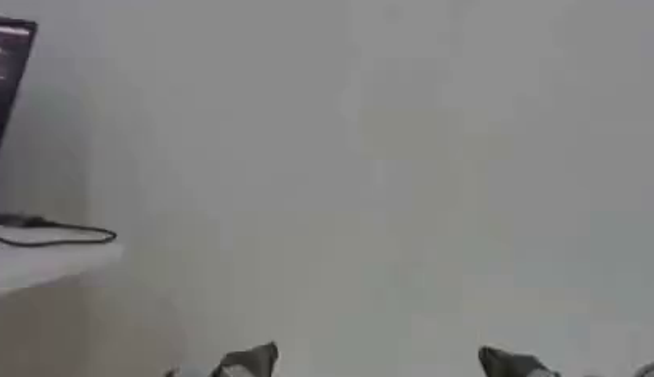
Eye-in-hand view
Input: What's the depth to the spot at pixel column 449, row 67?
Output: Roughly 64.5 centimetres from the viewpoint.
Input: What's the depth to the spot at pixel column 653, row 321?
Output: Roughly 59.3 centimetres from the viewpoint.
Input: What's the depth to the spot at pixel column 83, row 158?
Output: Roughly 79.1 centimetres from the viewpoint.
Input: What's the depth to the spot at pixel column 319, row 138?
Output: Roughly 69.4 centimetres from the viewpoint.
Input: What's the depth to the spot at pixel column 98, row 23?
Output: Roughly 77.9 centimetres from the viewpoint.
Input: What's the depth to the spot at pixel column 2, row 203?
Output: Roughly 83.0 centimetres from the viewpoint.
